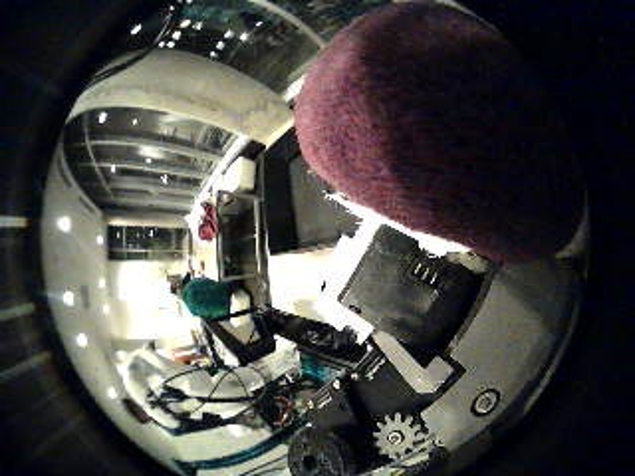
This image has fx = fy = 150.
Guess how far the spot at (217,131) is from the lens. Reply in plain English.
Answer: From the lens, the spot at (217,131) is about 242 centimeters away.
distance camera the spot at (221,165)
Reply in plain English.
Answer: Measured from the camera, the spot at (221,165) is 248 centimeters away.
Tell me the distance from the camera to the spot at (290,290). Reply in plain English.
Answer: Looking through the camera, the spot at (290,290) is about 61 centimeters away.
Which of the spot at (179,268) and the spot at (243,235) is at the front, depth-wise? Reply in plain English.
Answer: Depth-wise, of the spot at (179,268) and the spot at (243,235), the nearer is the spot at (243,235).
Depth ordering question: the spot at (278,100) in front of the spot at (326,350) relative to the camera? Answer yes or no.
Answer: No
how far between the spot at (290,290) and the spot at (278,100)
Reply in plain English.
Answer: In the real scene, the spot at (290,290) and the spot at (278,100) are separated by 172 centimeters, point to point.
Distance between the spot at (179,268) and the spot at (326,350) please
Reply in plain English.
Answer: The 3D distance between the spot at (179,268) and the spot at (326,350) comes to 625 centimeters.
